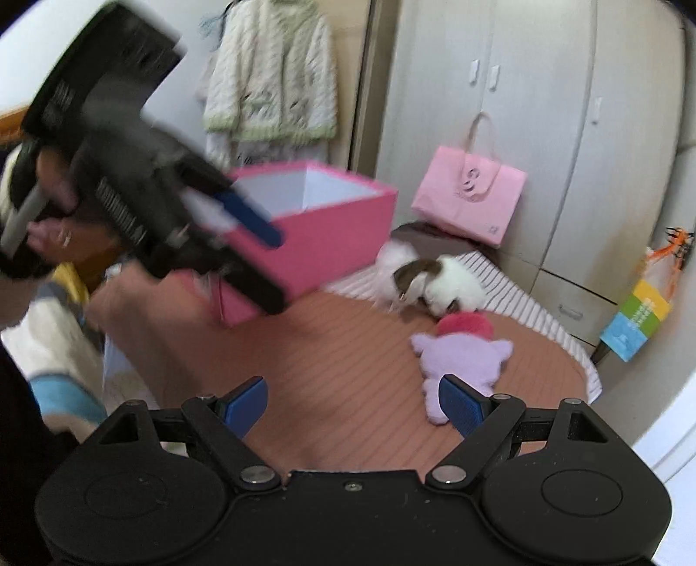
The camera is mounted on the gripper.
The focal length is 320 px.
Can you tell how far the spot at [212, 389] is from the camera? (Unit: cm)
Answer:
25.6 cm
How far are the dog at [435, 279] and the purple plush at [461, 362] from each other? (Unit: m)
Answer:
0.107 m
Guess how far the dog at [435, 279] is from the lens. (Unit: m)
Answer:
0.348 m
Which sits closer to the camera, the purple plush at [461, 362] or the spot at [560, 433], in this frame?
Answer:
The spot at [560, 433]
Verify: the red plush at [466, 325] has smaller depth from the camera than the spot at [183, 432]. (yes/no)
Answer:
No
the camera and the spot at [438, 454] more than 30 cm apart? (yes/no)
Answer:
No
